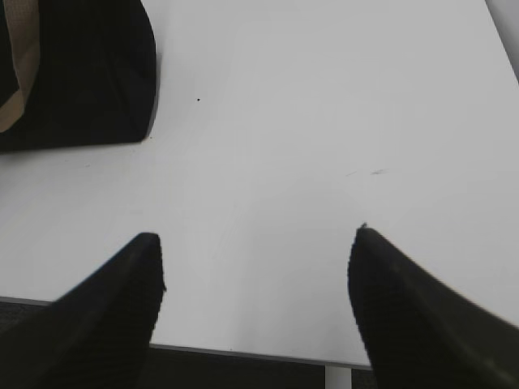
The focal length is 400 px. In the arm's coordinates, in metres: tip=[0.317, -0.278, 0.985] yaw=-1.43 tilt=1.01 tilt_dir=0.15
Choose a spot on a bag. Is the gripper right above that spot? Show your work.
Bag: at (90, 73)
Going straight down, the gripper lands at: (257, 372)
Offset right in the picture ≈ -0.148 m
Offset up in the picture ≈ 0.239 m
Picture right, in the arm's axes = (cos(yaw), sin(yaw)) = (cos(-1.43), sin(-1.43)) = (0.140, -0.990)
Picture up, in the arm's axes = (-sin(yaw), cos(yaw)) = (0.990, 0.140)
Move = offset right × picture right + offset up × picture up = -0.148 × (0.140, -0.990) + 0.239 × (0.990, 0.140) = (0.216, 0.180) m
Target = tip + move = (0.317, -0.278) + (0.216, 0.180) = (0.533, -0.098) m
Distance to move = √(0.216² + 0.180²) = 0.281 m
Lined up (within 0.02 m)? 0.281 ≥ 0.02, so no
